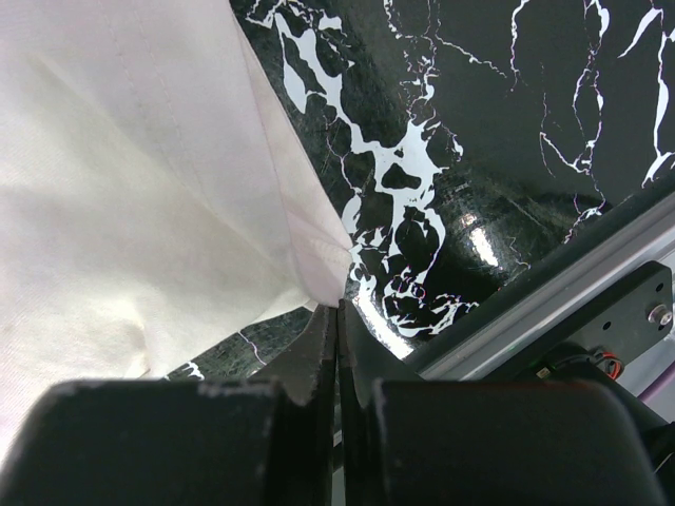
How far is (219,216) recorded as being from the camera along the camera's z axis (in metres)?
0.14

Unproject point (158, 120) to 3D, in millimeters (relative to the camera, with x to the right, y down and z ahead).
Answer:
(-56, -42, 125)

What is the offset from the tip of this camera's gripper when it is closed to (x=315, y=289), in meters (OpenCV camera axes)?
(-0.009, -0.007, 0.018)

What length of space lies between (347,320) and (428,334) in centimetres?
10.4

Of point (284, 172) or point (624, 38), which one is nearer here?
point (284, 172)

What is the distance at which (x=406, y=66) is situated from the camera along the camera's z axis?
0.15m

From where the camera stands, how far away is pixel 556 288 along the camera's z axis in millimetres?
247

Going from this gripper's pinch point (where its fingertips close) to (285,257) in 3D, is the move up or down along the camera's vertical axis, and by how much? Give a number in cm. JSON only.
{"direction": "up", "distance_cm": 1.9}

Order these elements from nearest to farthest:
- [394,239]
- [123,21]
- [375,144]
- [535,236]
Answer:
1. [123,21]
2. [375,144]
3. [394,239]
4. [535,236]

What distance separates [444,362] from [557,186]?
11.7 centimetres

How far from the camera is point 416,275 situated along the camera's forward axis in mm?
193

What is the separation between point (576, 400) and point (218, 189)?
0.13m

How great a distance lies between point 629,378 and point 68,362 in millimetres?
354

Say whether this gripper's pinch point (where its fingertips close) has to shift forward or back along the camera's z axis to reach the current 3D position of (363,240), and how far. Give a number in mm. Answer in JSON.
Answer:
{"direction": "forward", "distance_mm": 25}

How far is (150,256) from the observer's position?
13.9 centimetres

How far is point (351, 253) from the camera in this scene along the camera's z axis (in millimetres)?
175

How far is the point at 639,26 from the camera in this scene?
0.17 m

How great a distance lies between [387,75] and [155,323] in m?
0.12

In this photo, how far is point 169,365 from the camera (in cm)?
15.8

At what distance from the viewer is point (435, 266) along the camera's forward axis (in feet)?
0.64

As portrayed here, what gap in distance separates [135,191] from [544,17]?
0.531ft

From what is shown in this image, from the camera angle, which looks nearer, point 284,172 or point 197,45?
point 197,45

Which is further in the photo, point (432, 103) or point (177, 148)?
point (432, 103)

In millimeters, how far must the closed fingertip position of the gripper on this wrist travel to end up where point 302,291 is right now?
23

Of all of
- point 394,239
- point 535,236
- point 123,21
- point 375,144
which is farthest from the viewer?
point 535,236

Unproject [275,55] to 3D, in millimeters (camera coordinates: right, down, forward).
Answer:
(-21, -65, 132)

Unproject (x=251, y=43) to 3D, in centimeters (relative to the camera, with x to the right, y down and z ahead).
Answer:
(-2.8, -6.7, 12.8)
